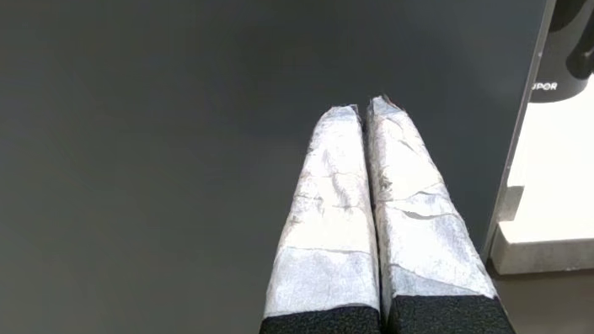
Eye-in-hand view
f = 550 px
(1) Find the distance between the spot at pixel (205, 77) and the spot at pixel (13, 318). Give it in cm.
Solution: 21.6
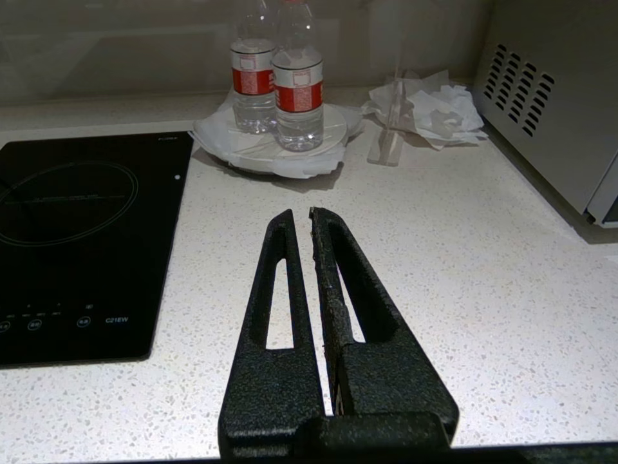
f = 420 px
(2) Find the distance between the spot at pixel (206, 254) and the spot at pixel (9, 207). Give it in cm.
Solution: 29.3
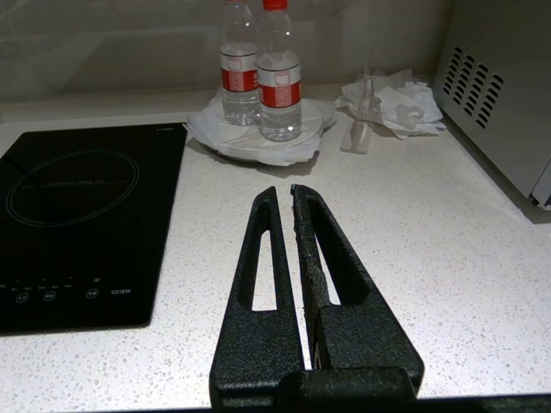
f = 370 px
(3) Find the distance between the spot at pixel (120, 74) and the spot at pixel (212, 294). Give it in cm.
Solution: 51.5
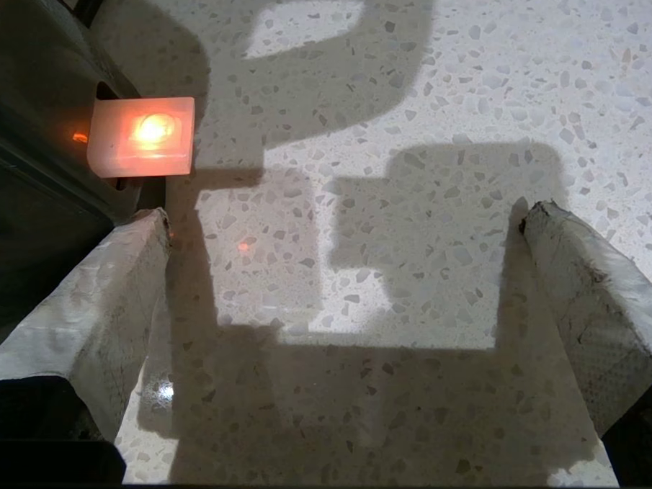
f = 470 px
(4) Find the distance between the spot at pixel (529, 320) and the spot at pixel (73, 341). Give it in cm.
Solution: 10.9
